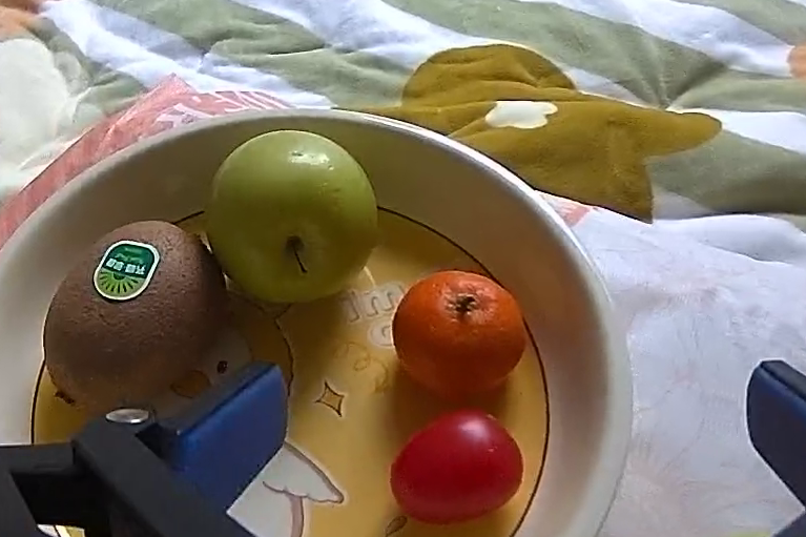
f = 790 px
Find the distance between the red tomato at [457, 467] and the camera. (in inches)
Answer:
7.6 in
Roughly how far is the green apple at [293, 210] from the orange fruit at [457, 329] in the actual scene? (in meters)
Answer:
0.059 m
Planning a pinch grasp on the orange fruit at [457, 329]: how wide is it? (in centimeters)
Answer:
3.8 cm
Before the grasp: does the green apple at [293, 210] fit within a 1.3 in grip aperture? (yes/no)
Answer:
no
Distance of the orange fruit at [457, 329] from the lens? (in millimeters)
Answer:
218 mm
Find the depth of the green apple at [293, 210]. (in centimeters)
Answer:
22.3 cm
